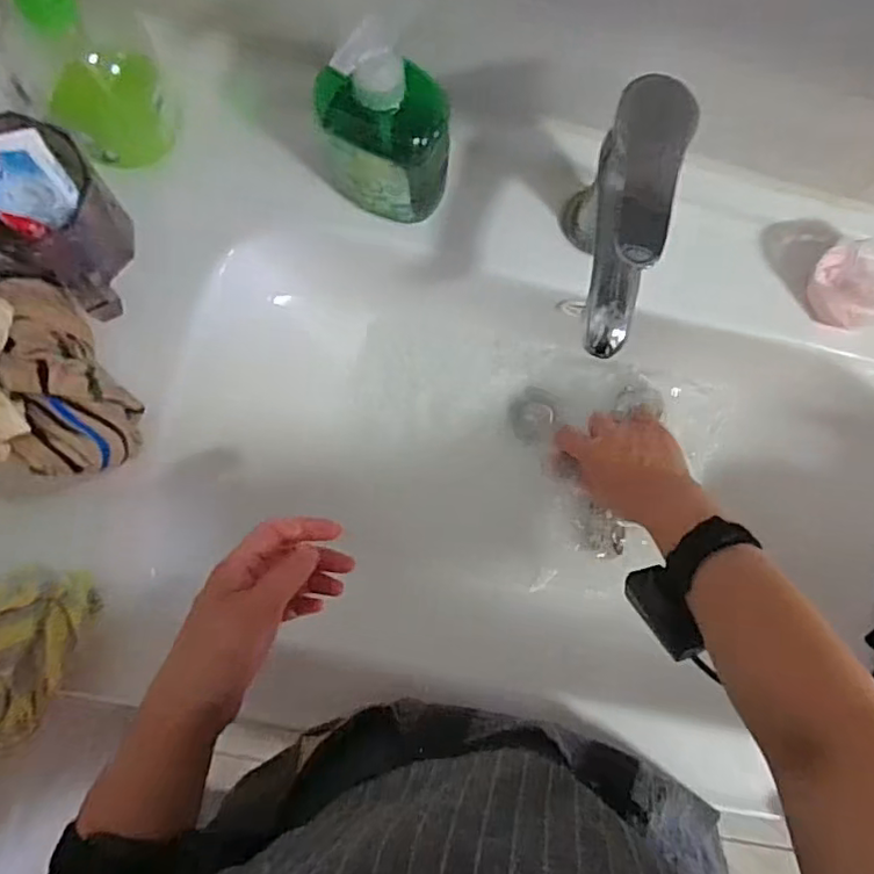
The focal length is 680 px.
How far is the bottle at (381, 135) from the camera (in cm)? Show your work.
Edge pixels: (375, 22), (375, 216)
Physical span ≈ 12.1 cm
Span in the image = 216 - 22 = 194 px
Distance from the camera = focal length * physical span / span in the image = 680 * 12.1 / 194 = 42.4 cm
